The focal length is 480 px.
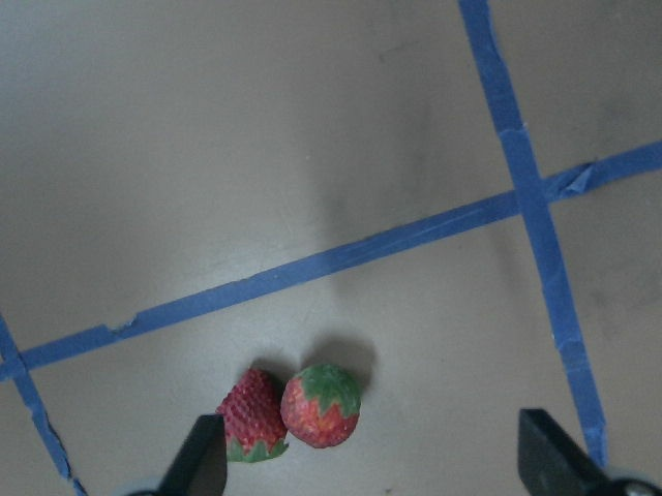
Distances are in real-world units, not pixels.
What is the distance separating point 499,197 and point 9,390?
24.2 centimetres

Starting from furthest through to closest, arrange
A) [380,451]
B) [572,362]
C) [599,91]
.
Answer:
[380,451], [572,362], [599,91]

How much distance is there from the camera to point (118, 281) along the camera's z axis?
0.212 meters

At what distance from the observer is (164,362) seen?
0.218 meters

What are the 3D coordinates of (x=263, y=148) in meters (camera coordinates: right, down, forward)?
(-0.028, -0.041, 0.192)

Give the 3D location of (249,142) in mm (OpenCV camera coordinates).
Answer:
(-33, -43, 192)

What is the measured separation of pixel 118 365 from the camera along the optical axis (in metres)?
0.221

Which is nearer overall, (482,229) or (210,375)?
(482,229)

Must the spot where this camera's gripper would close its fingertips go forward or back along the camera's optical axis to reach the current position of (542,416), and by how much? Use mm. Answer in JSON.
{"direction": "back", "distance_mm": 23}

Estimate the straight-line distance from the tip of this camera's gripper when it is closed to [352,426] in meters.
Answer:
0.029

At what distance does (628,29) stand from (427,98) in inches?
2.83

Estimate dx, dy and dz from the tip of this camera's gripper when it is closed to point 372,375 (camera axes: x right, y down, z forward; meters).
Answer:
(0.005, -0.004, 0.046)

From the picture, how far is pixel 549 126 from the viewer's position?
17.6 centimetres

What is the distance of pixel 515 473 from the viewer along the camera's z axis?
20.7 cm

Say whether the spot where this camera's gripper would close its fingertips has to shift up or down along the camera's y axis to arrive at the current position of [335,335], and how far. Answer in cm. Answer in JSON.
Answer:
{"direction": "up", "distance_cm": 2.1}

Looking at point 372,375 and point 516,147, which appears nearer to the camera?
point 516,147

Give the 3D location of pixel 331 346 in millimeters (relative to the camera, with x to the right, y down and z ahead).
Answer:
(0, 42, 206)

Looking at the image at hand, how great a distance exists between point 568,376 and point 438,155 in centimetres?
10.4

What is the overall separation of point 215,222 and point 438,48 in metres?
0.111

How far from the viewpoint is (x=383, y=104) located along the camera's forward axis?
0.182 m

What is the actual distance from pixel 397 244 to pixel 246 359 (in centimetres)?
8.4

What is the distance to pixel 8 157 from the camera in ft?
0.680

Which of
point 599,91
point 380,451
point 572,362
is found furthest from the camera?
point 380,451

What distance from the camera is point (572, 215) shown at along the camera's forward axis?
0.596 ft

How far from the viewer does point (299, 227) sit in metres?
0.197

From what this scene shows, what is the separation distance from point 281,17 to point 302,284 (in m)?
0.105

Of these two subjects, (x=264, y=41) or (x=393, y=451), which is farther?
(x=393, y=451)
